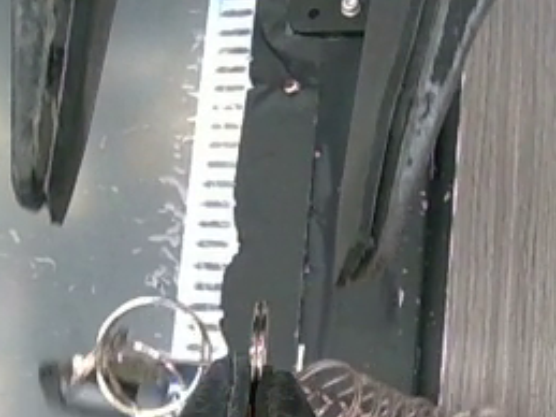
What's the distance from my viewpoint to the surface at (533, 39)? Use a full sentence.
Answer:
The distance between the lens and the surface at (533, 39) is 43.6 centimeters.
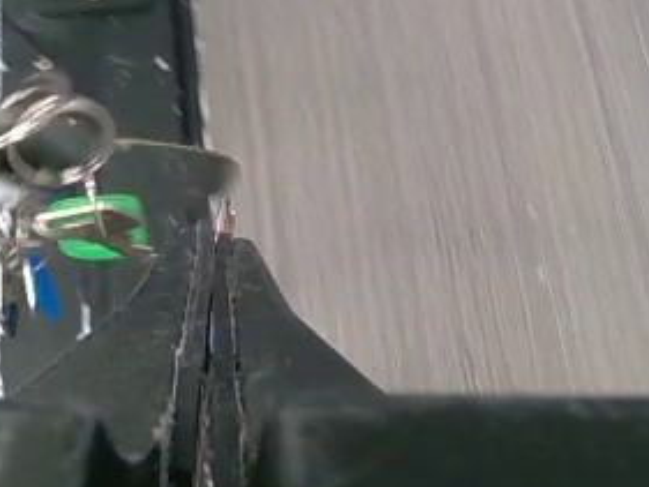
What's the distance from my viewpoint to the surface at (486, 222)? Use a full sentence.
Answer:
The distance between the lens and the surface at (486, 222) is 50.4 centimeters.
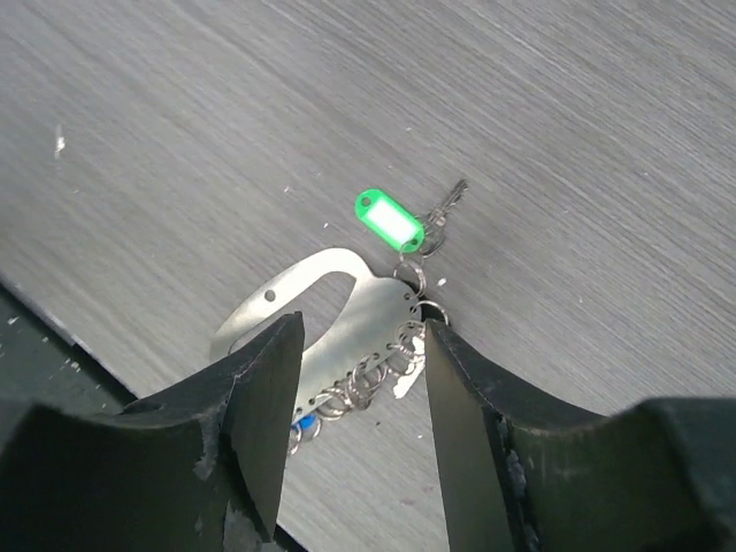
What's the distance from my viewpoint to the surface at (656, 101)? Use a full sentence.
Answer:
The distance between the lens and the surface at (656, 101) is 25.7 centimeters.
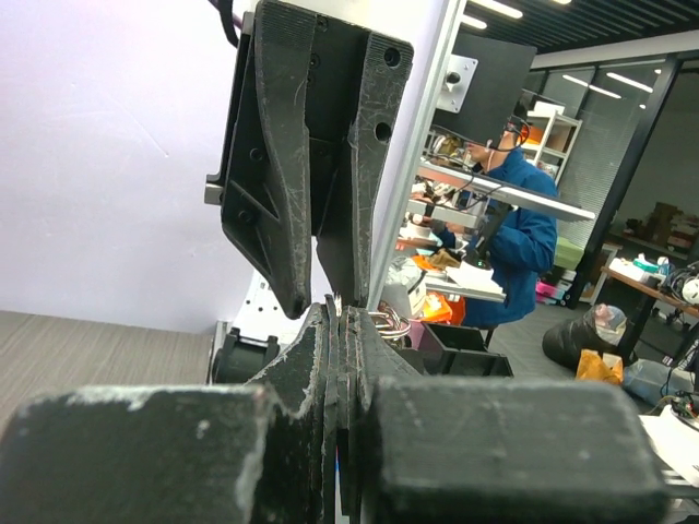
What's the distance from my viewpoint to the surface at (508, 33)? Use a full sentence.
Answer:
The distance between the lens and the surface at (508, 33) is 513.6 centimeters.
